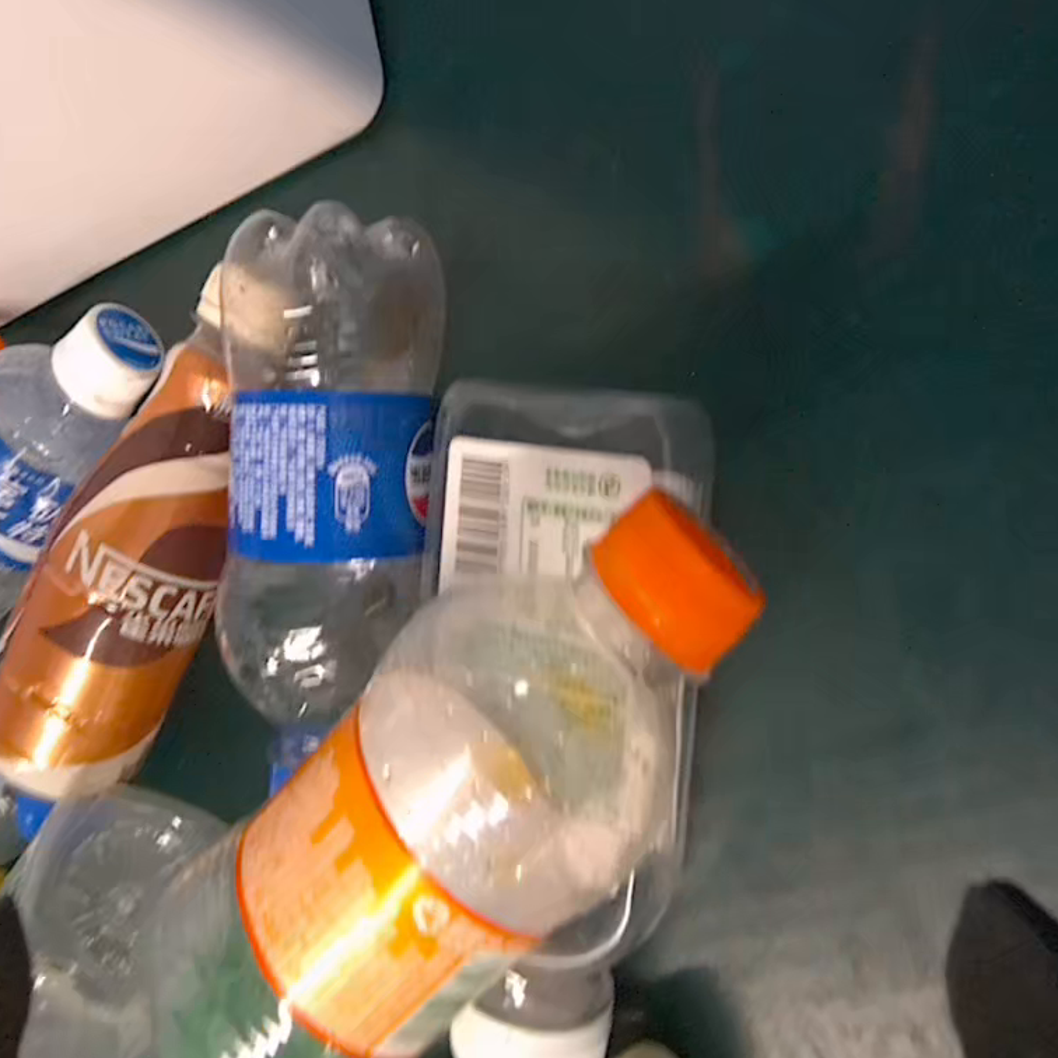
To centre the white cap seen at x=111, y=353 in the photo, should the camera be panned left or right?

Left.

Is the orange cap seen at x=671, y=574's center x pixel coordinate less than the white cap seen at x=111, y=353's?

No.

Moving your eyes upward from the bottom of the picture, which do you hit first: the orange cap seen at x=671, y=574 or the white cap seen at x=111, y=353?

The orange cap.

Someone says the orange cap seen at x=671, y=574 is farther from the camera than the white cap seen at x=111, y=353. Are they right?

No.

If the true camera distance of the white cap seen at x=111, y=353 were mistakenly recorded as the distance of the orange cap seen at x=671, y=574, would the recorded value for the orange cap seen at x=671, y=574 be too low or too high?

Too high.

